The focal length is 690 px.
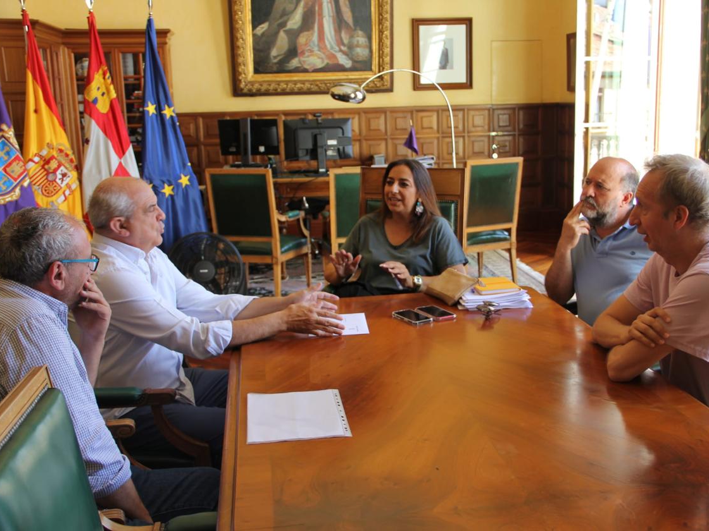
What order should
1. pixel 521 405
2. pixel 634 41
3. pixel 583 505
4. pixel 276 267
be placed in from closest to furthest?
1. pixel 583 505
2. pixel 521 405
3. pixel 276 267
4. pixel 634 41

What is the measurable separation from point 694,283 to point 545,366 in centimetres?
43

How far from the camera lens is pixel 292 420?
155 centimetres

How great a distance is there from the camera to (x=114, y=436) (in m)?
1.77

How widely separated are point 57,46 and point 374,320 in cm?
538

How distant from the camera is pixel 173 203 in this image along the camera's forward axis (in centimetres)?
500

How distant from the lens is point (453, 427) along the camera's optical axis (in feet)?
4.84

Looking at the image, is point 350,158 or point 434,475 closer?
point 434,475

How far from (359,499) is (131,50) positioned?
20.8 ft

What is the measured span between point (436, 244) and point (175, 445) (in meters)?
1.52

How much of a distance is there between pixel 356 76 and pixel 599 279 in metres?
5.11

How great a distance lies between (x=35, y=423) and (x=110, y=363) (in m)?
1.05

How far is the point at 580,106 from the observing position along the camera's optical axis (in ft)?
19.3

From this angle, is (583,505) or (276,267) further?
(276,267)

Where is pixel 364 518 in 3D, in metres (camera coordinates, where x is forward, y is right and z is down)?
(1.16, 0.02, 0.43)

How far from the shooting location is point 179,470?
5.58ft

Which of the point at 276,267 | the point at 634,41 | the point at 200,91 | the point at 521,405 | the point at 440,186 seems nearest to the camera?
the point at 521,405

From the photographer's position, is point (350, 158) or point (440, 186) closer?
point (440, 186)

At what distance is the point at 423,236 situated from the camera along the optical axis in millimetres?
3052

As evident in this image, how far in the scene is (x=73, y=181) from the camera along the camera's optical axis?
4.82 metres

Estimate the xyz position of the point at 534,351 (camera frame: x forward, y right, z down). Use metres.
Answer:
(1.93, 0.51, 0.24)

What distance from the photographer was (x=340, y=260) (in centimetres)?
292

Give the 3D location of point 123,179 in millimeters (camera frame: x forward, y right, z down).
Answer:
(2211, -738, -276)
